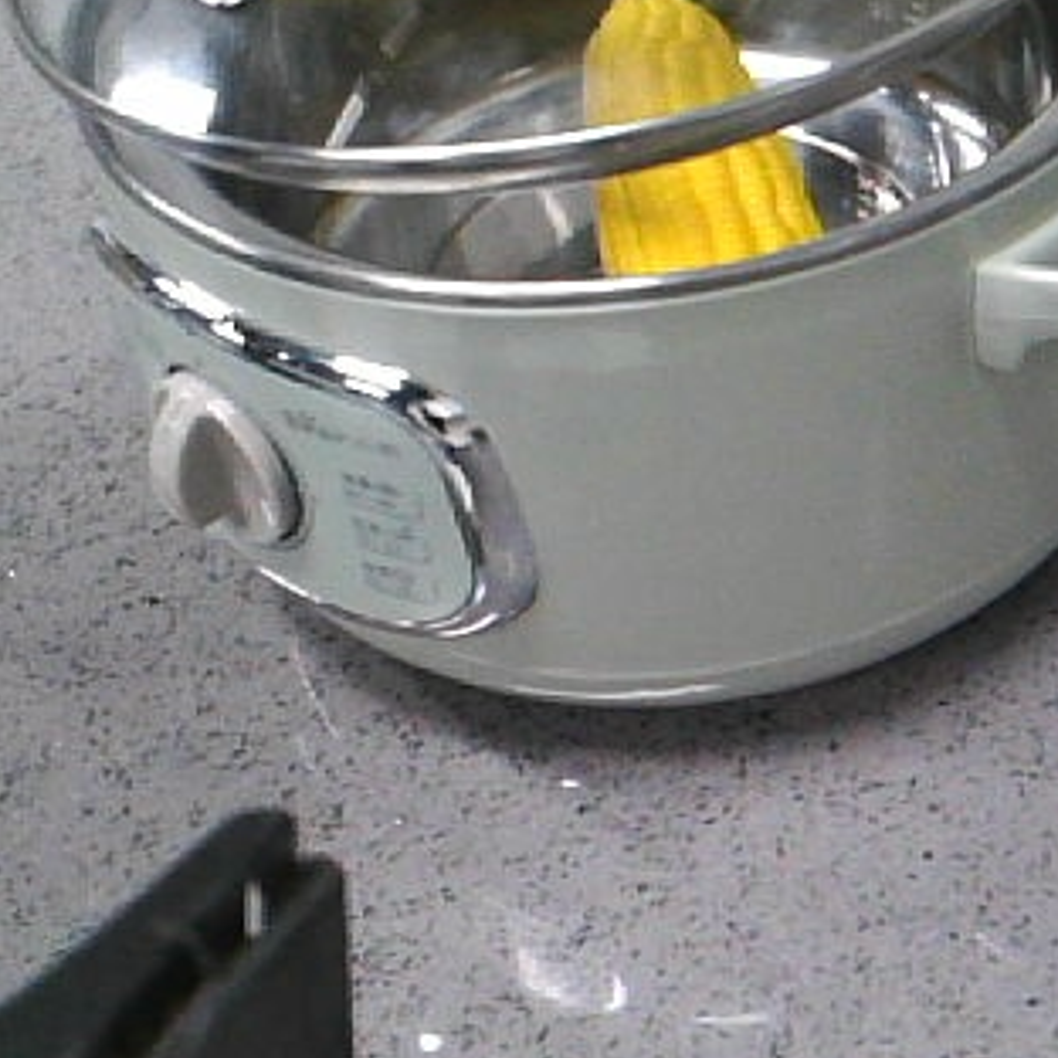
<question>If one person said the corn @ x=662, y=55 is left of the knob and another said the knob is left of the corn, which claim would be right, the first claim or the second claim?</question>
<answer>the second claim</answer>
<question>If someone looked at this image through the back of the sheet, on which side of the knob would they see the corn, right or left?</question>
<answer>left</answer>
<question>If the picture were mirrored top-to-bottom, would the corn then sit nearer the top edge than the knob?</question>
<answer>no</answer>
